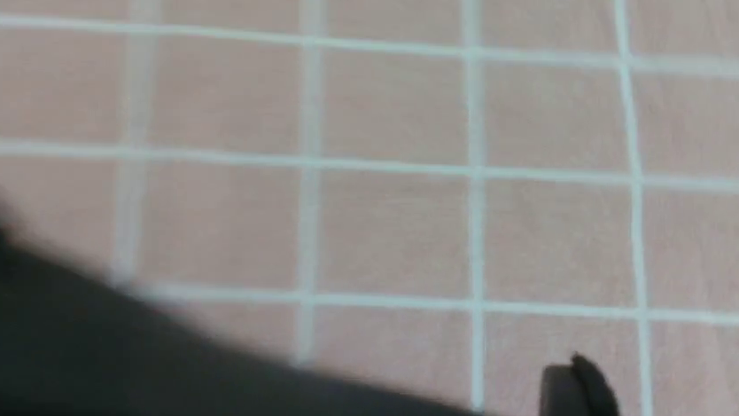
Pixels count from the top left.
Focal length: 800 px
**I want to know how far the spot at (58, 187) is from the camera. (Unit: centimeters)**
22.8 cm

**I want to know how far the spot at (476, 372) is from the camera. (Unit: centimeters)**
21.7 cm

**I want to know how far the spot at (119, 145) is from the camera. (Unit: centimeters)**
23.1 cm

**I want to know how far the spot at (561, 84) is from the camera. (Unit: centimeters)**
23.4 cm

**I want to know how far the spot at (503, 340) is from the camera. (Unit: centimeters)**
21.9 cm

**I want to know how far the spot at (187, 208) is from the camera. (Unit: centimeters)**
22.7 cm

